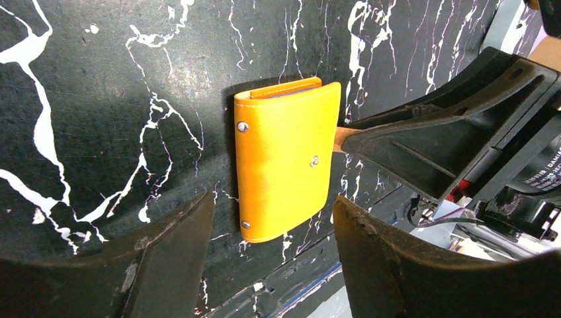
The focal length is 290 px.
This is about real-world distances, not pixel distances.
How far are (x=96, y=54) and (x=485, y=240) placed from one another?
0.837m

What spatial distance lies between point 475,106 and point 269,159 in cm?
13.1

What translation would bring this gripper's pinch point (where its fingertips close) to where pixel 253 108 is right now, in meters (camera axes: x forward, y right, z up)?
(0.005, -0.009, 0.046)

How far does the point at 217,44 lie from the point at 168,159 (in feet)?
0.213

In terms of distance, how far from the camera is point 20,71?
101mm

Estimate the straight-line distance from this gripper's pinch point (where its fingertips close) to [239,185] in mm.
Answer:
42

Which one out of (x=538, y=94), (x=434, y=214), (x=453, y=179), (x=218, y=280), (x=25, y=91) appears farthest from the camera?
(x=434, y=214)

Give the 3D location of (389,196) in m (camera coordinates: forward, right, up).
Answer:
(0.371, 0.148, -0.045)

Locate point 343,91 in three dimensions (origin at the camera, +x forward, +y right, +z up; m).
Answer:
(0.222, 0.053, 0.054)

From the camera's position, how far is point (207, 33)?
0.138 meters

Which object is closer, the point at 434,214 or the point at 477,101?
the point at 477,101

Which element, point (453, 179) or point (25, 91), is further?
point (453, 179)

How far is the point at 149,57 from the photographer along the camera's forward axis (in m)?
0.126

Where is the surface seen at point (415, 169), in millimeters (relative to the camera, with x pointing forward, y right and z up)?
(209, 103, -5)

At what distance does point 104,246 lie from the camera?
0.250 ft

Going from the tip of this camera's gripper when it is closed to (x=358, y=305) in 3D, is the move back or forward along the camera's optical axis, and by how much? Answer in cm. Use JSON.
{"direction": "back", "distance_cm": 4.8}

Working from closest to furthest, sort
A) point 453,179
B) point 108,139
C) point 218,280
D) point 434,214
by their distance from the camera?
point 108,139 → point 453,179 → point 218,280 → point 434,214

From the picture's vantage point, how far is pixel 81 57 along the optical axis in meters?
0.110

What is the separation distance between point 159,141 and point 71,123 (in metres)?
0.038

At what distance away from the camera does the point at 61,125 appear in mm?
115

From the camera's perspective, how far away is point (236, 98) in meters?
0.157

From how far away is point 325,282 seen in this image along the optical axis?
13.66 inches

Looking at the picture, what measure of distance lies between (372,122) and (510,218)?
1.038 feet

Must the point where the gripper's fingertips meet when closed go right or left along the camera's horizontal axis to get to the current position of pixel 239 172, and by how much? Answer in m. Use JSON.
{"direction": "left", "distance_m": 0.021}

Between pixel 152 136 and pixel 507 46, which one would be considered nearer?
pixel 152 136

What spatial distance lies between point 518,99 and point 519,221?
31.5cm

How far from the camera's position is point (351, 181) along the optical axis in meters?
0.288
